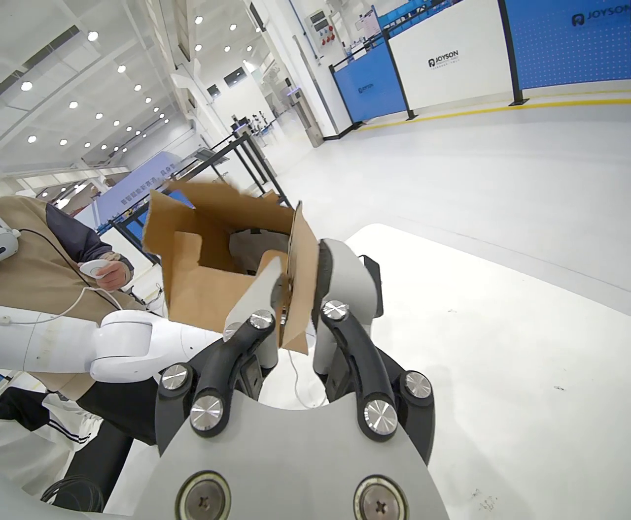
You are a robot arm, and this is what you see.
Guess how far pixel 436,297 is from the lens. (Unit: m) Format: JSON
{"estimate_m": 0.457}
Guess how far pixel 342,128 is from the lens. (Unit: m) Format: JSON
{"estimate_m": 4.173}
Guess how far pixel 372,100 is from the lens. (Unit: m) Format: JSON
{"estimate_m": 3.542}
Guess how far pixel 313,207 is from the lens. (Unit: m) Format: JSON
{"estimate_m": 2.776}
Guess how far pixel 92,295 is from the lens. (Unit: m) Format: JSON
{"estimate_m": 0.628}
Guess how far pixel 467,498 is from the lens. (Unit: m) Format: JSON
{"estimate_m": 0.252}
